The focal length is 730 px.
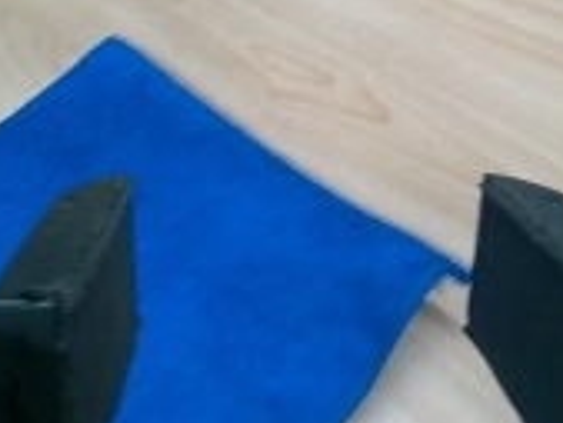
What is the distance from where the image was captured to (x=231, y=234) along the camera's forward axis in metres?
0.23

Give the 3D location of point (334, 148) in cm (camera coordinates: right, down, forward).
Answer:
(1.8, -2.2, 25.2)

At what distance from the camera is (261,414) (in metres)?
0.20

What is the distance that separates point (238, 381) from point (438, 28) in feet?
0.52

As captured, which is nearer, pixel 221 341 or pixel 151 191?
pixel 221 341

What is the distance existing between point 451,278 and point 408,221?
0.119 ft

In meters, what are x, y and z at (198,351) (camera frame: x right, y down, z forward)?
(-0.024, 0.040, 0.210)

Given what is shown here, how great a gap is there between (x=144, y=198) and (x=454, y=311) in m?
0.10

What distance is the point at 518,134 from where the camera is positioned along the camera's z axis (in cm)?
25.5

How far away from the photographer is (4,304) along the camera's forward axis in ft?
0.22

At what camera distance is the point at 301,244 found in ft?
0.75

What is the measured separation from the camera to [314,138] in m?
0.25

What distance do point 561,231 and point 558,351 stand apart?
0.043 feet

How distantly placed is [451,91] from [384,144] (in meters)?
0.04

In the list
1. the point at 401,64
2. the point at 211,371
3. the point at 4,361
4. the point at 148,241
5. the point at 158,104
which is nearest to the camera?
the point at 4,361

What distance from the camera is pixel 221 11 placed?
28.7 cm

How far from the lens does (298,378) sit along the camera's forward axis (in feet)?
0.68

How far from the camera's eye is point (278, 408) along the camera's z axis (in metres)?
0.20

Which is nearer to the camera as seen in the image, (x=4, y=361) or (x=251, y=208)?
(x=4, y=361)

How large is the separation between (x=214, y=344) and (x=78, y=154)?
8.0 centimetres

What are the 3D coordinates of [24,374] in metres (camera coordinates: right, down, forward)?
(-0.024, 0.015, 0.067)

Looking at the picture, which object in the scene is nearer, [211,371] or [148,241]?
[211,371]

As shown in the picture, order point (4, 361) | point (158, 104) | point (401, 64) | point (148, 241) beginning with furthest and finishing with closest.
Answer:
1. point (401, 64)
2. point (158, 104)
3. point (148, 241)
4. point (4, 361)
